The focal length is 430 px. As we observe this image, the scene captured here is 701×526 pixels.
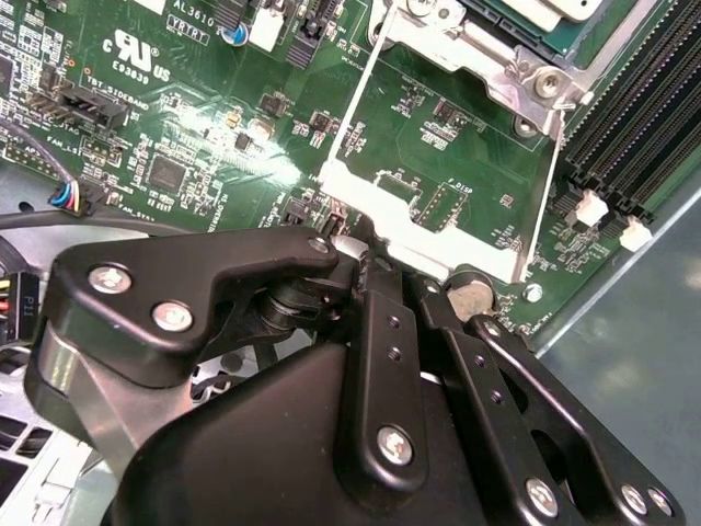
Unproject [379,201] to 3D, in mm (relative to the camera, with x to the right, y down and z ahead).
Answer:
(8, -15, 107)

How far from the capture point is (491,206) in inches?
6.25

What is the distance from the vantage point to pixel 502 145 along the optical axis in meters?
0.147

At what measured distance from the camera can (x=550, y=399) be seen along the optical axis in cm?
10.2

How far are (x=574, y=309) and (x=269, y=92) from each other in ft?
0.475

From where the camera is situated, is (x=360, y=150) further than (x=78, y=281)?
Yes

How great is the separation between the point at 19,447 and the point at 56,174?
9.2 centimetres

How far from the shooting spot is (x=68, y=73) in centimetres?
13.5

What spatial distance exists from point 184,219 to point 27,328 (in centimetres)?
6.0

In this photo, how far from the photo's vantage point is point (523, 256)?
0.116 m

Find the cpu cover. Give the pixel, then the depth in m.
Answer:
(439, 243), 0.111 m

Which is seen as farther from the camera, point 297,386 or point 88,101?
point 88,101

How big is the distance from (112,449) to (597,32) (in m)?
0.160

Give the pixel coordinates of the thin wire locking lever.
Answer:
(354, 104)

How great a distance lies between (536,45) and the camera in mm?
128

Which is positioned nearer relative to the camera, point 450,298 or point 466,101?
point 466,101

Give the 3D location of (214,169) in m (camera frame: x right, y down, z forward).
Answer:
(-0.047, -0.032, 0.151)

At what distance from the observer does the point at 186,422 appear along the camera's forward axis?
61 millimetres

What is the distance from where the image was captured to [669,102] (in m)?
0.140
